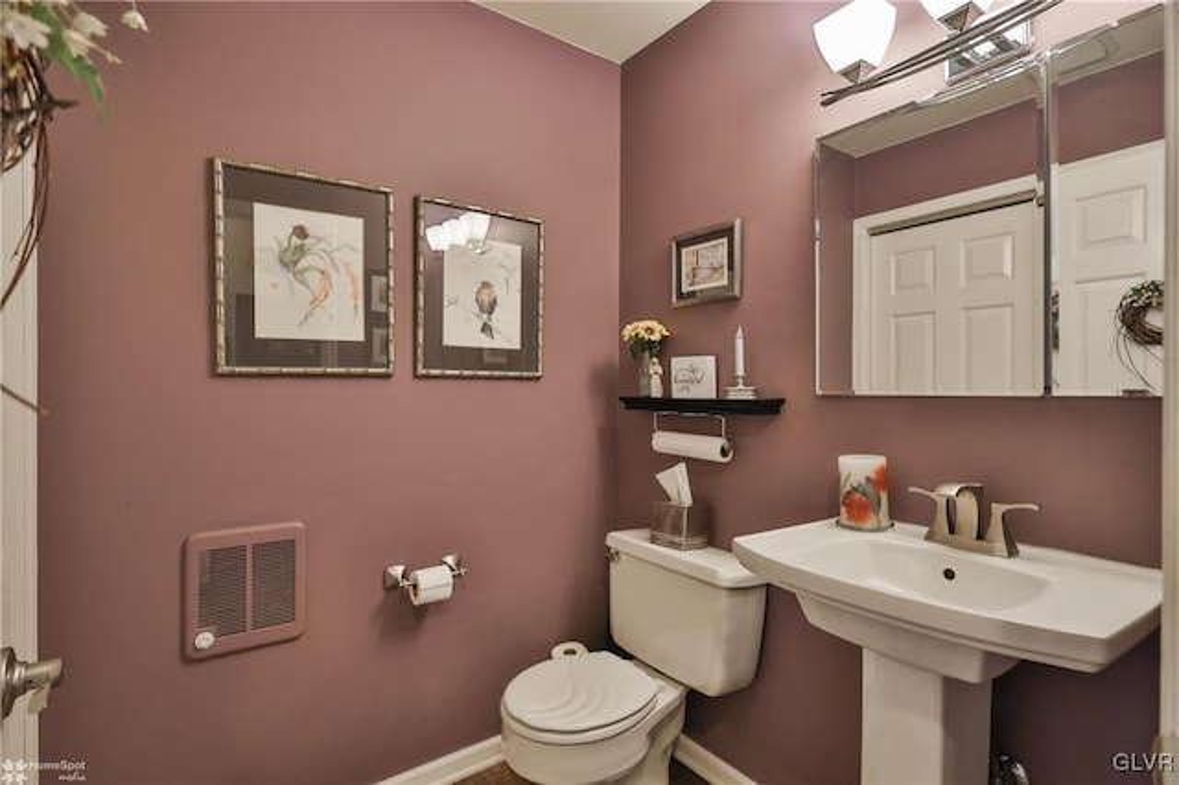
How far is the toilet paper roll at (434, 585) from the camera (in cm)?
170.3
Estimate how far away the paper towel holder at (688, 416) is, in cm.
182.5
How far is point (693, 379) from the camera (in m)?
1.911
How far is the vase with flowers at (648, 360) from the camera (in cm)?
199.2
